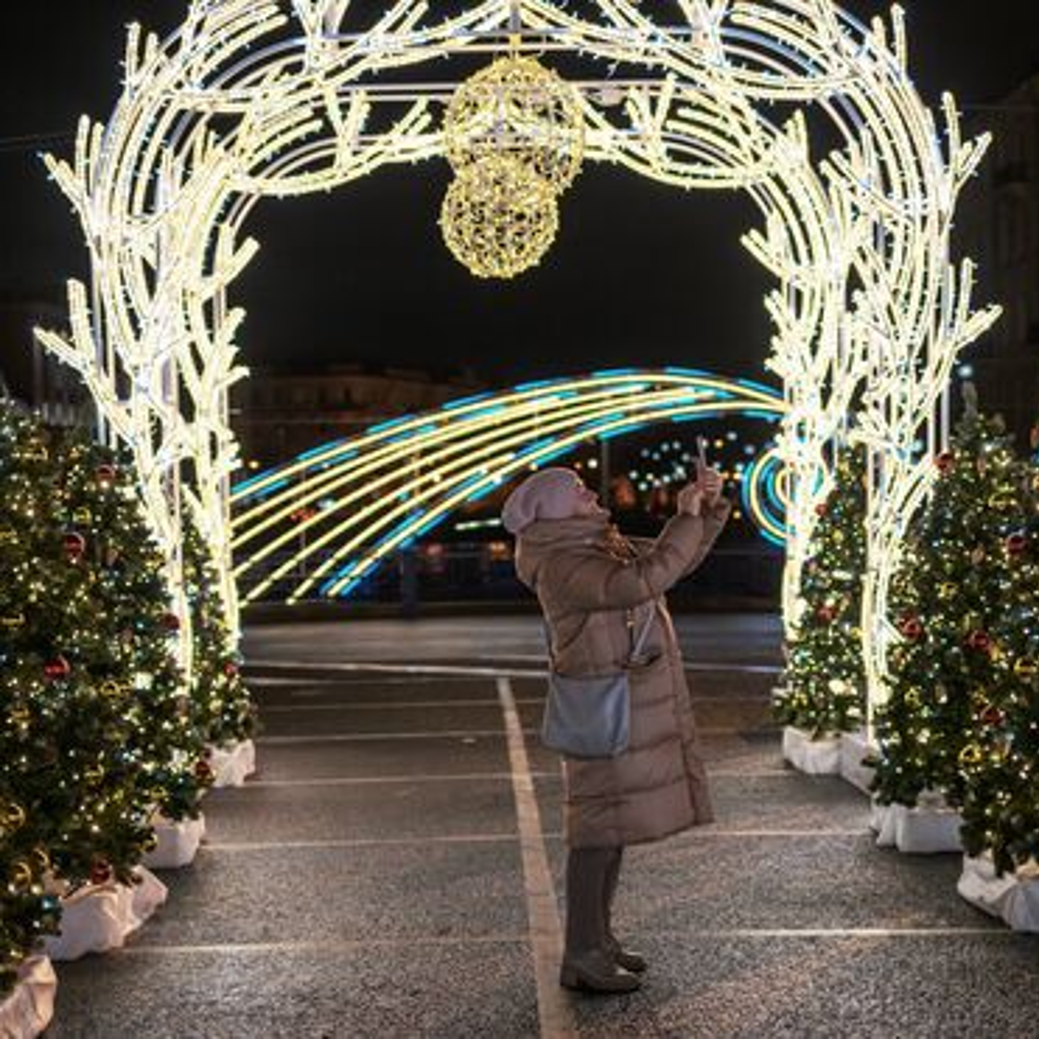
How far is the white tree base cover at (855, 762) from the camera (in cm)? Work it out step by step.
Edges: (863, 732), (863, 793)
Actual size ≈ 33.6 cm
Apparent size = 793 - 732 = 61 px
Focal length ≈ 2350 px
Depth = focal length · actual size / apparent size = 2350 · 33.6 / 61 = 1294.4 cm
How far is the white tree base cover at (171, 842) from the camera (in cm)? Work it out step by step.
Edges: (146, 866), (201, 814)
Actual size ≈ 33.7 cm
Apparent size = √((201 - 146)² + (866 - 814)²) = 76 px
Depth = focal length · actual size / apparent size = 2350 · 33.7 / 76 = 1042.0 cm
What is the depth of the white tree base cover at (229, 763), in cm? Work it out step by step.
Edges: (232, 741), (232, 787)
Actual size ≈ 25.9 cm
Apparent size = 787 - 741 = 46 px
Depth = focal length · actual size / apparent size = 2350 · 25.9 / 46 = 1323.2 cm
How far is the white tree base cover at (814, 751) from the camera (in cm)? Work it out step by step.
Edges: (781, 750), (840, 750)
Actual size ≈ 33.7 cm
Apparent size = 840 - 781 = 59 px
Depth = focal length · actual size / apparent size = 2350 · 33.7 / 59 = 1342.3 cm
